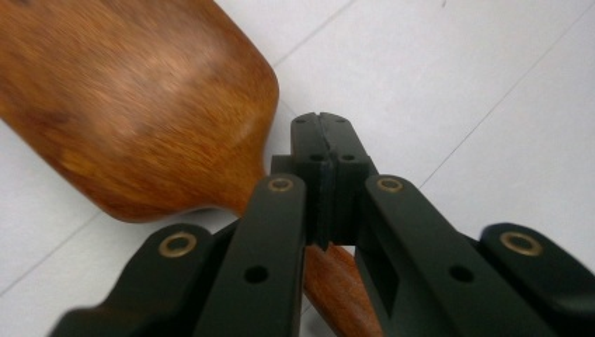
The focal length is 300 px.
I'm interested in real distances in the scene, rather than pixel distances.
How far is the spot at (112, 157) away from the spot at (386, 66)? Tell me briefly.
Just about 12.9 centimeters.
Which one's further back, the spot at (526, 41) or the spot at (41, 93)? Answer in a sentence.
I'd go with the spot at (526, 41).
How far into the scene is the spot at (473, 122), counting from the camera? Tell me briefly.
15.2 centimeters, roughly.
Please tell me the depth of the spot at (41, 115) as seen from the camera. Answer in a sentence.
I'd estimate 9.7 centimeters.
What's the distance to the spot at (386, 66) from the camera position? Tell me briefly.
Maybe 15.4 centimeters.
